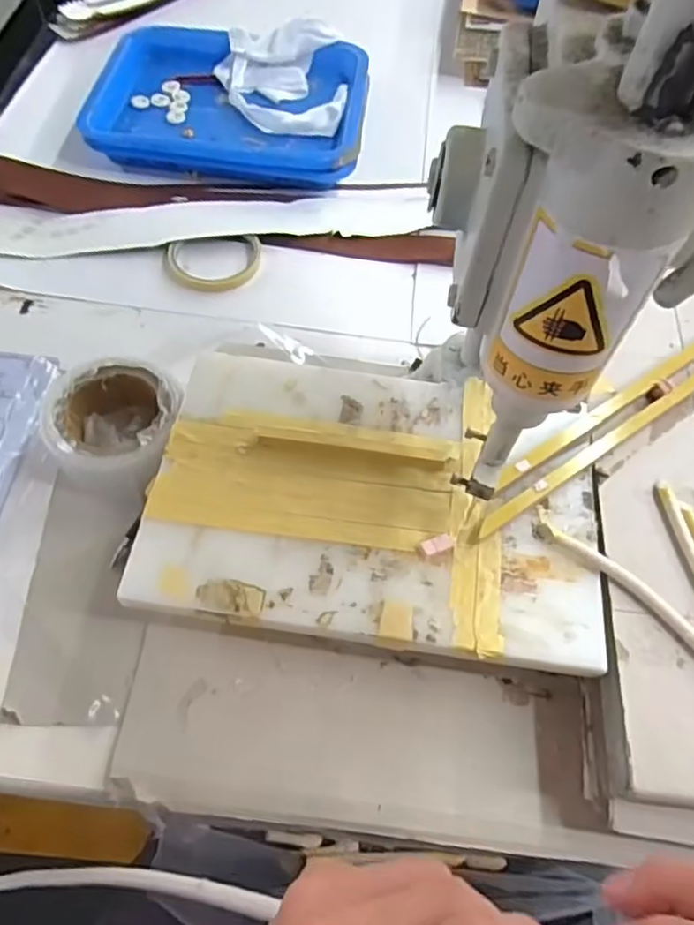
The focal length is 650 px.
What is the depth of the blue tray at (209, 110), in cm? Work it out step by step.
Edge pixels: (89, 92), (364, 120)
True span ≈ 30.3 cm
Apparent span = sqrt((364 - 89)^2 + (120 - 92)^2) = 276 px
Distance from the camera = focal length * true span / apparent span = 650 * 30.3 / 276 = 71.4 cm
